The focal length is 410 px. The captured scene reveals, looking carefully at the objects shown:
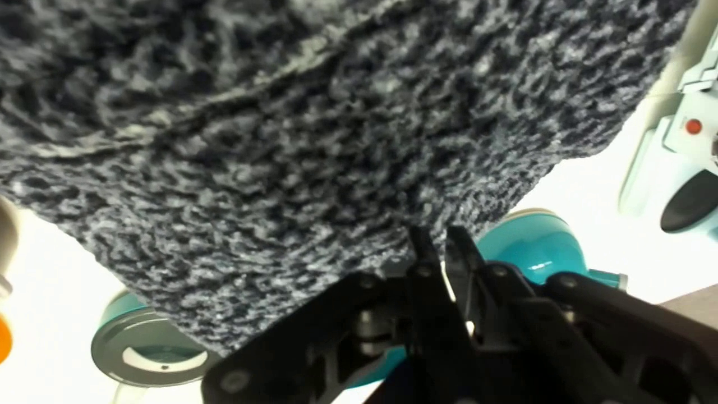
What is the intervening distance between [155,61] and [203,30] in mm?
15

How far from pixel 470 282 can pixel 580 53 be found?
3.65 inches

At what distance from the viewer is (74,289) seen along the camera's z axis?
325 millimetres

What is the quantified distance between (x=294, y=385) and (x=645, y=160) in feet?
1.41

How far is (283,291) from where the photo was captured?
0.20 m

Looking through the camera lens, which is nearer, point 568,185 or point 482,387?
point 482,387

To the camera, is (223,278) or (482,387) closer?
(482,387)

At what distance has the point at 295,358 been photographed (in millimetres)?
91

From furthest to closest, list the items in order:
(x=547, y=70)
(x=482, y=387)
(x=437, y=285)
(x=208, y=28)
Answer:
(x=547, y=70), (x=437, y=285), (x=208, y=28), (x=482, y=387)

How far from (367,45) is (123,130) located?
0.07 m

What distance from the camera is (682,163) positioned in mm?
378

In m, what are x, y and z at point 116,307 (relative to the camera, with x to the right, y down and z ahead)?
(-0.196, 0.083, 0.329)

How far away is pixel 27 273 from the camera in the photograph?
1.000 feet

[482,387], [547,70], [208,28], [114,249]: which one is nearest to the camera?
[482,387]

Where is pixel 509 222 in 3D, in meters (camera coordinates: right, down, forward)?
(0.150, 0.019, 0.418)

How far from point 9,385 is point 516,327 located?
46.3 centimetres

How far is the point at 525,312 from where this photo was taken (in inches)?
3.92

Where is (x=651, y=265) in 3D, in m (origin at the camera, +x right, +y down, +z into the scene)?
(0.401, 0.085, 0.570)

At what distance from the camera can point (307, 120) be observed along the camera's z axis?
12.4 cm

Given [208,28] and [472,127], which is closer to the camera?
[208,28]

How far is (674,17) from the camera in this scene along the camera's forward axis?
5.96 inches

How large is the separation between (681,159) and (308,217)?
38.1 centimetres

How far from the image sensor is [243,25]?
9.6 centimetres
